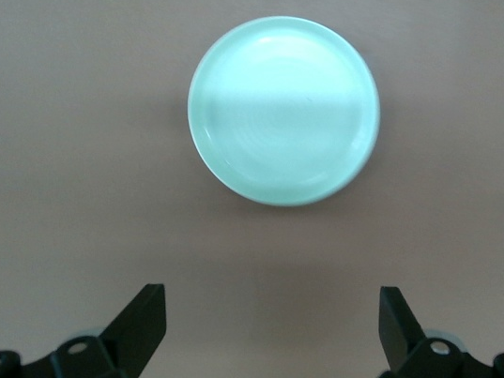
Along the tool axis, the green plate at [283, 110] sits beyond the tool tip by 21.7 cm.
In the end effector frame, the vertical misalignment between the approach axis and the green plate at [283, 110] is 9.1 cm up.
